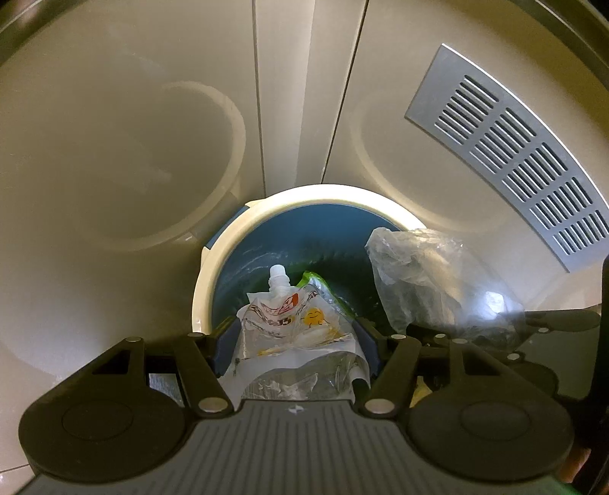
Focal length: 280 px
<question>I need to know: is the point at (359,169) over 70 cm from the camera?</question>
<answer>no</answer>
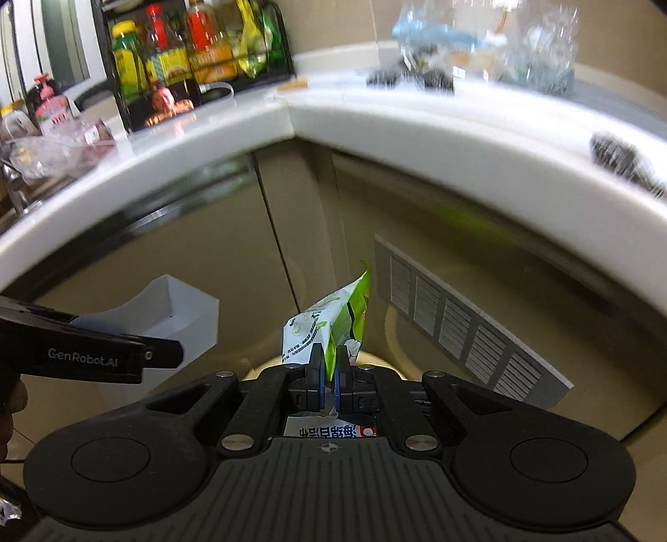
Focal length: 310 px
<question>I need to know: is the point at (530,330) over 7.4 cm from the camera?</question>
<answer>yes</answer>
